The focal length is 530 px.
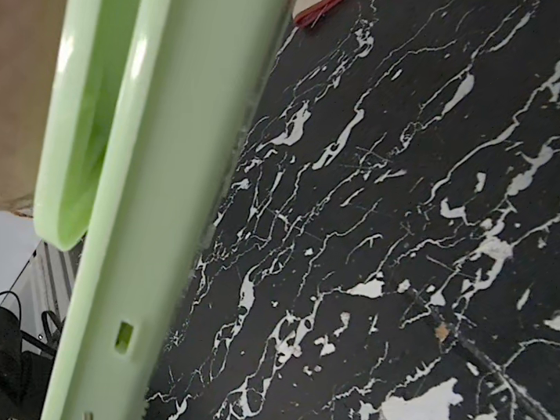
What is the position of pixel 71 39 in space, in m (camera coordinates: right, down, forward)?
(-0.033, -0.026, 0.080)

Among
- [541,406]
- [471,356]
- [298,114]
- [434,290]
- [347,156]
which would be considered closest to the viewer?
[541,406]

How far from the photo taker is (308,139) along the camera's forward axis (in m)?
0.454

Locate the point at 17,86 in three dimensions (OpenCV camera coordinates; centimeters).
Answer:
(-4.9, -2.2, 9.0)

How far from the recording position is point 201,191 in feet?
0.308

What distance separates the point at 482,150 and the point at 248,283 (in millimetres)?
174

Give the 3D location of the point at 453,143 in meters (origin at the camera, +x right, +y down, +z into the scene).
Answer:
(0.096, -0.038, 0.372)

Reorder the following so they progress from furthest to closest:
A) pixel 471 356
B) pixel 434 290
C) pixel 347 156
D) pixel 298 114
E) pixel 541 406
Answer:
pixel 298 114
pixel 347 156
pixel 434 290
pixel 471 356
pixel 541 406

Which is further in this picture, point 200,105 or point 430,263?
point 430,263

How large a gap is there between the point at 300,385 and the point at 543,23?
0.244 meters

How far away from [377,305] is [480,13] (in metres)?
0.192

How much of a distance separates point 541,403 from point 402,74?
0.217m

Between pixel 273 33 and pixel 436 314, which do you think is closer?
pixel 273 33

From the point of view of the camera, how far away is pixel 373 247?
1.222 feet

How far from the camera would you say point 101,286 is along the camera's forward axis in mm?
98

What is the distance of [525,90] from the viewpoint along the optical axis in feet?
1.179

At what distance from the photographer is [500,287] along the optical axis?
31.9 cm

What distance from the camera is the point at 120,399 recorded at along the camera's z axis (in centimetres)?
11.4

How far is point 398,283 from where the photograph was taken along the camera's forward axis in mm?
352

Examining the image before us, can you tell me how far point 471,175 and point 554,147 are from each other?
39 mm

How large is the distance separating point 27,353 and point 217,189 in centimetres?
48.2

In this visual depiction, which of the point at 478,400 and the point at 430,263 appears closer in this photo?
the point at 478,400

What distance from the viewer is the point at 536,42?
0.369 metres
